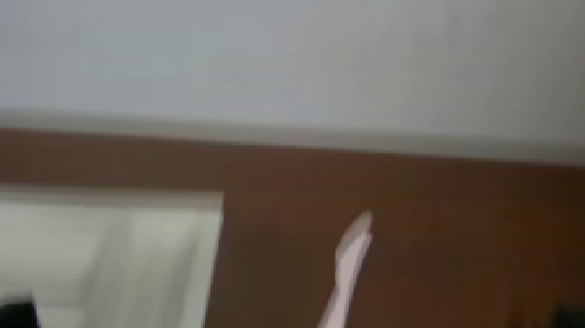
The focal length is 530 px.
Operator: Is it more than 80 cm from the camera to the spot at pixel 309,257?
Robot: nope
Operator: Assess if the spot at pixel 57,4 is at a larger distance from the camera than the spot at pixel 150,281.
Robot: yep
Operator: Tell me the distance from the camera to the spot at pixel 194,194.
Robot: 58.8 cm
Operator: Which is more close to camera, the spot at pixel 509,75 or the spot at pixel 95,220?
Robot: the spot at pixel 95,220
Operator: i need the depth for the spot at pixel 387,133
Robot: 66.3 cm
